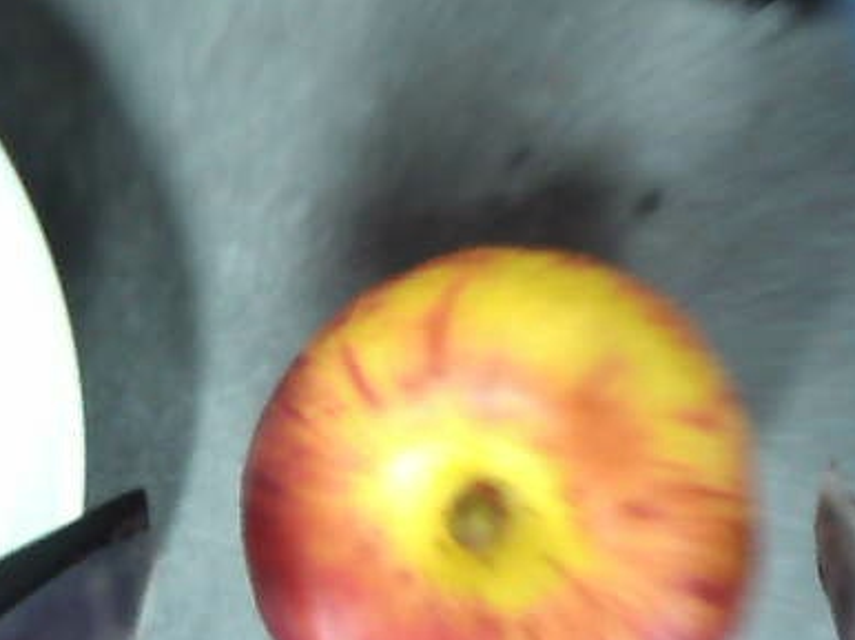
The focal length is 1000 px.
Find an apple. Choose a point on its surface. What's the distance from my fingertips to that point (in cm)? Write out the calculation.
Where the fingertips would meet: at (492, 519), depth ≈ 13.4 cm
Apple: at (503, 501), depth ≈ 12.3 cm
Forward = object depth - fingertip depth = 12.3 - 13.4 = -1.1 cm
Right of the fingertips ≈ 0.1 cm
Down from the fingertips ≈ -0.4 cm
Straight-line distance = sqrt(forward^2 + right^2 + down^2) = sqrt((-1.1)^2 + 0.1^2 + (-0.4)^2) = 1.2 cm
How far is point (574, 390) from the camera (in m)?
0.119
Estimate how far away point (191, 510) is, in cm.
18.6
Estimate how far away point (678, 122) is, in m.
0.181
